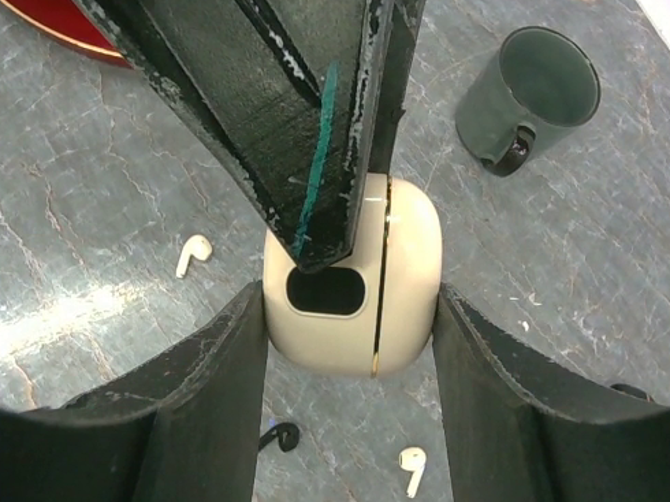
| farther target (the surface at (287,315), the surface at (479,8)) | The surface at (479,8). |
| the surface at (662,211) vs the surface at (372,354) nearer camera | The surface at (372,354). |
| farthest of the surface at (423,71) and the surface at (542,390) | The surface at (423,71). |
